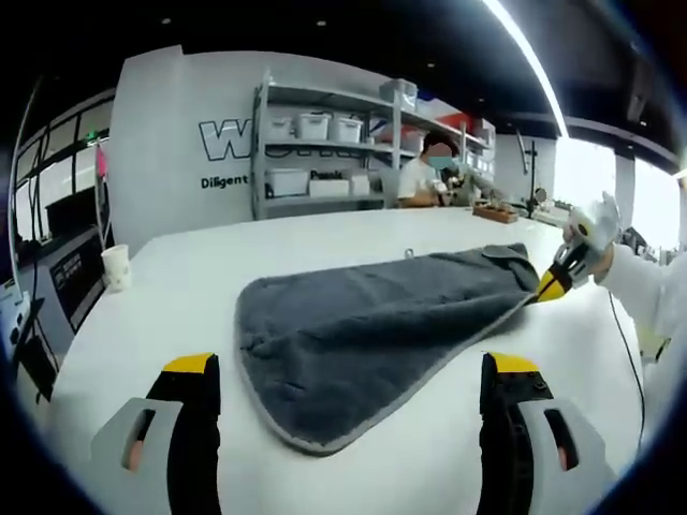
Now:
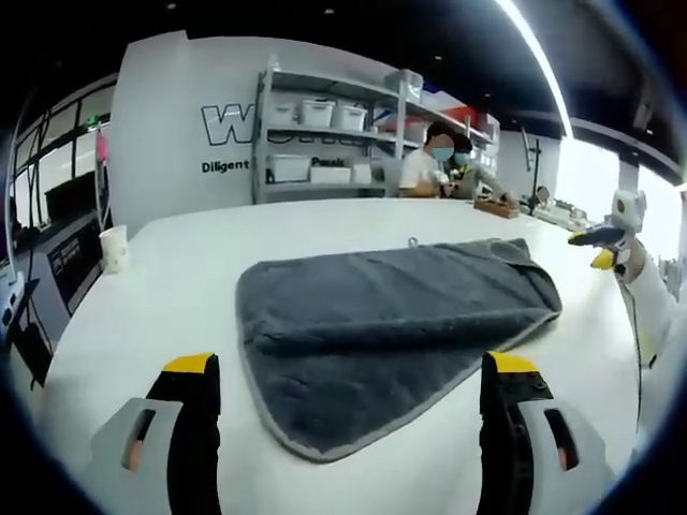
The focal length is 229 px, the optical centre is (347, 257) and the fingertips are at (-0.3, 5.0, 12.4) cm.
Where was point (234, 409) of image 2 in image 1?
[233, 414]
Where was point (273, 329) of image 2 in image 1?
[271, 341]
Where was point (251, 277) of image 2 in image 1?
[251, 293]
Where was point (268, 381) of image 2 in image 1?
[266, 384]
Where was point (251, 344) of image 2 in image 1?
[249, 352]
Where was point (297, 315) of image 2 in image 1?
[294, 325]
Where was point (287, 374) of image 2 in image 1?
[284, 378]
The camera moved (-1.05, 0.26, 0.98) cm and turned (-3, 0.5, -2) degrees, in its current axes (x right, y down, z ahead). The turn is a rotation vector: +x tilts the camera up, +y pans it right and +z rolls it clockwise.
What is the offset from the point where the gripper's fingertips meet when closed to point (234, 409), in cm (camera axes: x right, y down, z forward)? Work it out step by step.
Match in image 1: (233, 414)
Lens distortion: too large to triangulate
Depth by eye: about 13.6 cm
Right of the camera: about -9.0 cm
Down from the camera: about 12.2 cm
From the fingertips = (right, down, depth) - fingertips = (-9.0, 12.2, 13.6) - (-0.3, 5.0, 12.4) = (-8.7, 7.2, 1.2) cm
Between the fingers? no
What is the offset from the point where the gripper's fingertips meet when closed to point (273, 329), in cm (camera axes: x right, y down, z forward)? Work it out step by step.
Match in image 1: (271, 341)
Lens distortion: small
Without the rotation = (271, 341) rotated by (3, -0.5, 2) degrees = (267, 325)
Disparity in x = 267 - 273 = -6 px, too small to triangulate
Depth by eye: about 20.9 cm
Right of the camera: about -7.3 cm
Down from the camera: about 7.1 cm
From the fingertips = (right, down, depth) - fingertips = (-7.3, 7.1, 20.9) - (-0.3, 5.0, 12.4) = (-7.0, 2.1, 8.5) cm
Between the fingers? no
